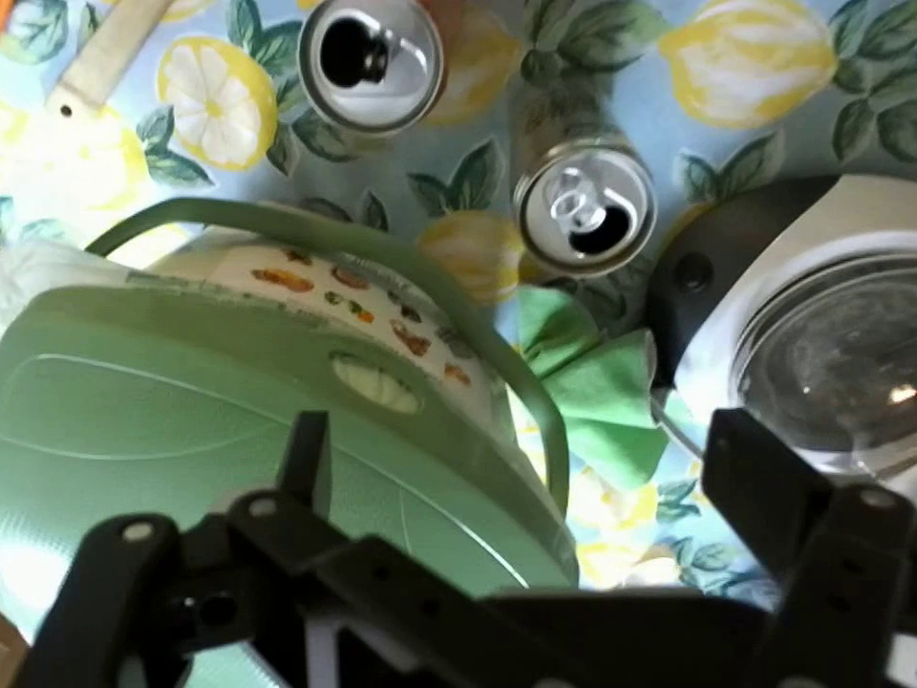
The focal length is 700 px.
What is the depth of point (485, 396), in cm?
36.5
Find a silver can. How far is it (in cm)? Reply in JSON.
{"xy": [371, 53], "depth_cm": 25.5}
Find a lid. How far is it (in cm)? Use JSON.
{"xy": [587, 197], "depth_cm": 27.0}
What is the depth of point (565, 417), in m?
0.48
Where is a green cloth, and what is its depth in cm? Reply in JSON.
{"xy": [596, 374], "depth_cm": 44.0}
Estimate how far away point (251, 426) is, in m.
0.27
